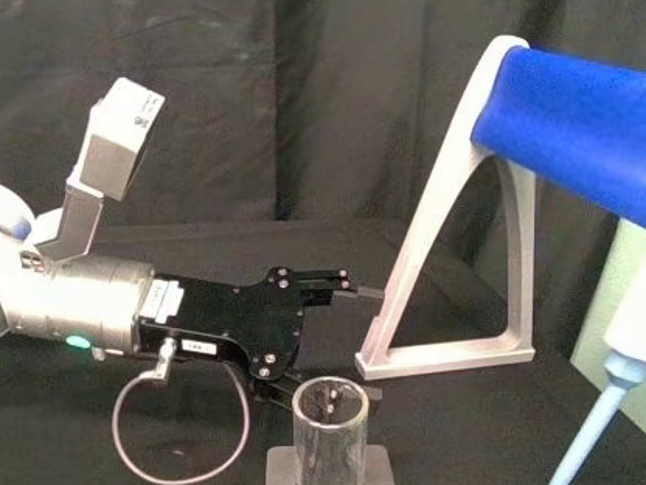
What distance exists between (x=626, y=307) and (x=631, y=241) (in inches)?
26.91

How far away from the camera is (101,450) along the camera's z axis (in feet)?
1.38

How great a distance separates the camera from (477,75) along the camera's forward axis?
0.46 m

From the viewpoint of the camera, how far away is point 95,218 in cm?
30.5

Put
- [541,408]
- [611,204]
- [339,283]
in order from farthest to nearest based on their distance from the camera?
[541,408] → [339,283] → [611,204]

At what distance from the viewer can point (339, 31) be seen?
77.6 centimetres

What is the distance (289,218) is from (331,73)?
208mm

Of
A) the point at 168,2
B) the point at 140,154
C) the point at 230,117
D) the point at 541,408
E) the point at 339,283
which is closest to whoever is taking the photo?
the point at 140,154

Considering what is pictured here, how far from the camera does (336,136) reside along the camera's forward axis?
2.741 feet

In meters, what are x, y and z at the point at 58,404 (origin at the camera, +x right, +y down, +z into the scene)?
(-0.207, 0.127, 0.459)

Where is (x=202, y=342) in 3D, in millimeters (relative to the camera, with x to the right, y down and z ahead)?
(-73, 61, 363)

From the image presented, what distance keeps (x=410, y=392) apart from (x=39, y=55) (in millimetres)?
564

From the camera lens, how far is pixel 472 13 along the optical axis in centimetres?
79.2

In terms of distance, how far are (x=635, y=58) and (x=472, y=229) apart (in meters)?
0.30

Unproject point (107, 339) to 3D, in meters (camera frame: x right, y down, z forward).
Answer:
(-0.130, 0.059, 0.360)

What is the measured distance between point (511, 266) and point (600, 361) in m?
0.53

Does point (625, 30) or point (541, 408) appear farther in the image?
point (625, 30)

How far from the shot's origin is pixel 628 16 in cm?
79.1

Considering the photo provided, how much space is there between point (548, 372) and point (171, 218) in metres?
0.51

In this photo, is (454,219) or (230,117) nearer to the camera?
(230,117)

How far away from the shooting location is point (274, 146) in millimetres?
812

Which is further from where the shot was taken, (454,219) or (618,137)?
(454,219)

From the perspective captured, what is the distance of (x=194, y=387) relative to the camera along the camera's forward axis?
0.49 m
